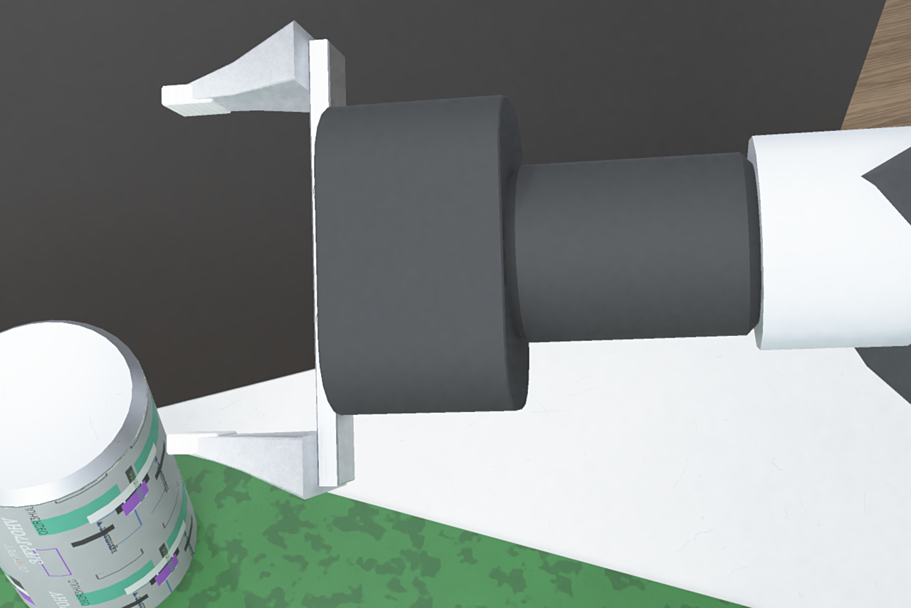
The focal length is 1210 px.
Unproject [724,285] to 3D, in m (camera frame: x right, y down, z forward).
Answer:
(0.067, -0.005, 0.300)

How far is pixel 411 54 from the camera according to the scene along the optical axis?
0.736 meters

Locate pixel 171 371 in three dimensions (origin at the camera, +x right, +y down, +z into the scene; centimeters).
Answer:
(-21.4, 5.1, 90.8)

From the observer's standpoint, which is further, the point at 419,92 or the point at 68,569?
the point at 419,92

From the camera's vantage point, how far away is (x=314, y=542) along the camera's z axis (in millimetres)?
494

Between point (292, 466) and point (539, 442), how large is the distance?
22.2cm

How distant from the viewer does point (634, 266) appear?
30.2 centimetres

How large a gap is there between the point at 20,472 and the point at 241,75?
0.499 ft

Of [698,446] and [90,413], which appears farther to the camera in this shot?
[698,446]

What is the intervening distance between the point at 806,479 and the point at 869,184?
251mm

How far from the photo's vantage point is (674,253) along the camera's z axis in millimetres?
300

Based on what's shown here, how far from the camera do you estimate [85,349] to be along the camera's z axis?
41.8 centimetres

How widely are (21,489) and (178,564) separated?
0.331ft

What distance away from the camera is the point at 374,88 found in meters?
0.749

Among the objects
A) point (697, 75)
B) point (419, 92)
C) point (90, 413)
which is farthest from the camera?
point (697, 75)

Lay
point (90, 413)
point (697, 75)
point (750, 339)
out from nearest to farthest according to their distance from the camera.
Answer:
point (90, 413)
point (750, 339)
point (697, 75)

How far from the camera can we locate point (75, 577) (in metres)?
0.429

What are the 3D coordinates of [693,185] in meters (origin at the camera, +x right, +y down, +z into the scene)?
(0.060, -0.030, 0.304)

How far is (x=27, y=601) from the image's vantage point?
1.515 feet

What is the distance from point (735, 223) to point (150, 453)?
22.4 centimetres

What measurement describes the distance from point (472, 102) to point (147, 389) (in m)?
0.169

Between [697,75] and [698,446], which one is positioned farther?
[697,75]

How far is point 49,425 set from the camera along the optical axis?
400 millimetres
